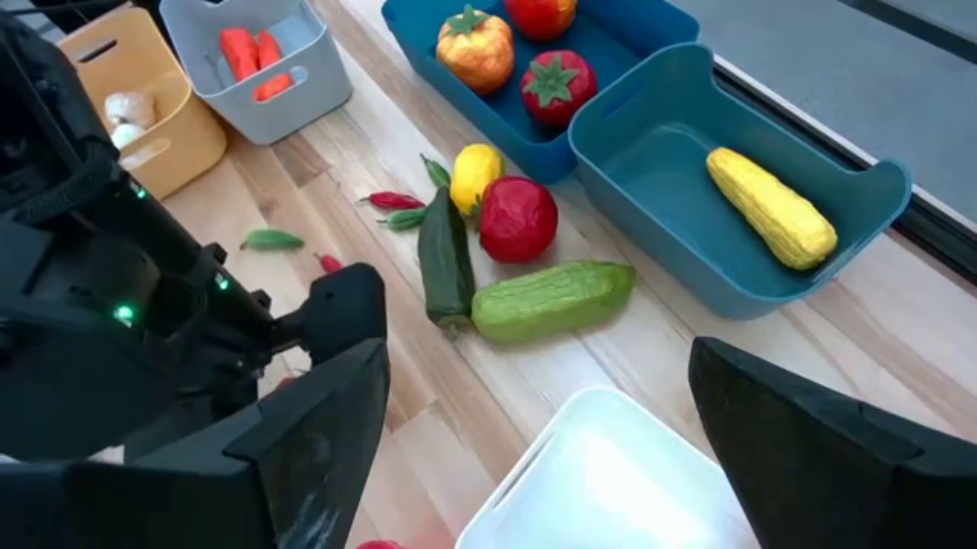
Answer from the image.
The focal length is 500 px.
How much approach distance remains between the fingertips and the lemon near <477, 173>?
323mm
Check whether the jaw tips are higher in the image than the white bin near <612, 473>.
yes
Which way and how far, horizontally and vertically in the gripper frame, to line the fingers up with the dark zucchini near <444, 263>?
left by 52mm / down by 73mm
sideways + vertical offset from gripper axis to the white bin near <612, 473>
right by 69mm / down by 189mm
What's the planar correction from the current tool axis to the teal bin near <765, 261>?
right by 197mm / down by 67mm
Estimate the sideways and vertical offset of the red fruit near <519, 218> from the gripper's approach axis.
right by 6mm / down by 34mm
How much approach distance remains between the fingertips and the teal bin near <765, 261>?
269mm
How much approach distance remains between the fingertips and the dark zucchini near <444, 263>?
283mm
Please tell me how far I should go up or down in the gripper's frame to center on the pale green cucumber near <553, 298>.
down by 84mm
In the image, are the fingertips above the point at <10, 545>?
yes
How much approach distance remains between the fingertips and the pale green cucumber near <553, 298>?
236mm
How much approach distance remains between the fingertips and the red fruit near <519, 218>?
270mm
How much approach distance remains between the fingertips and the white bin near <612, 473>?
176mm
